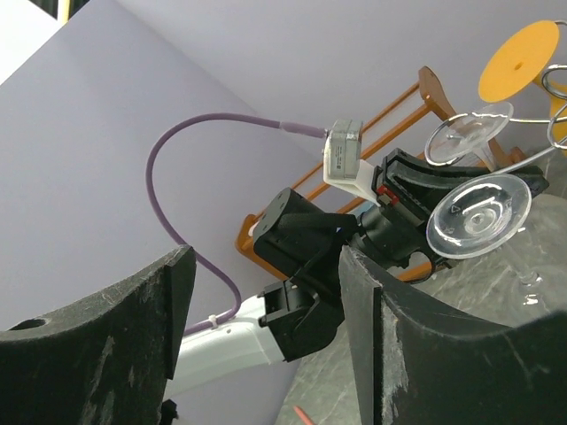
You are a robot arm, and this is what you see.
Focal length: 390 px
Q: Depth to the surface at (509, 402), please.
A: 5 centimetres
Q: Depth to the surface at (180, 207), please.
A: 88 centimetres
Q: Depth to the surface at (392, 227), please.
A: 34 centimetres
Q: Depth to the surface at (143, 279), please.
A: 11 centimetres
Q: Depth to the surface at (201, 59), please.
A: 95 centimetres
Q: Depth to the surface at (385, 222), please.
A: 34 centimetres
